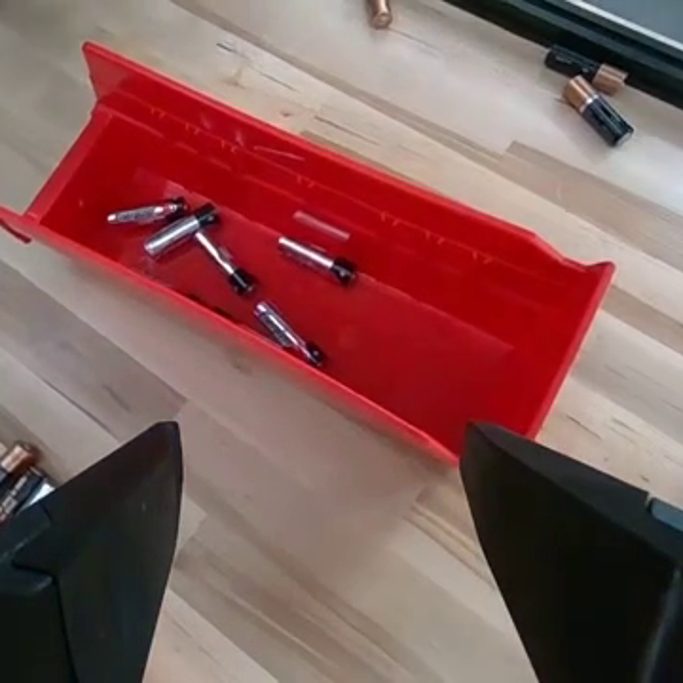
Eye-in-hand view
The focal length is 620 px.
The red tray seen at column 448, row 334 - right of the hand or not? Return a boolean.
true

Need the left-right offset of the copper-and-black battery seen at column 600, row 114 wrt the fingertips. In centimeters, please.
right by 18.5 centimeters

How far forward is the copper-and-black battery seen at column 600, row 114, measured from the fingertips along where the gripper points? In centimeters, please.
29.7 centimeters

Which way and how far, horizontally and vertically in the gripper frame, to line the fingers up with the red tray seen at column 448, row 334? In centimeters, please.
right by 8.7 centimeters, down by 6.4 centimeters

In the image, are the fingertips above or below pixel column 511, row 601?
above

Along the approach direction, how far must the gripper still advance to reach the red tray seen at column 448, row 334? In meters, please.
0.232 meters

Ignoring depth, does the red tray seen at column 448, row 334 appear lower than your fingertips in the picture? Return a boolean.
false

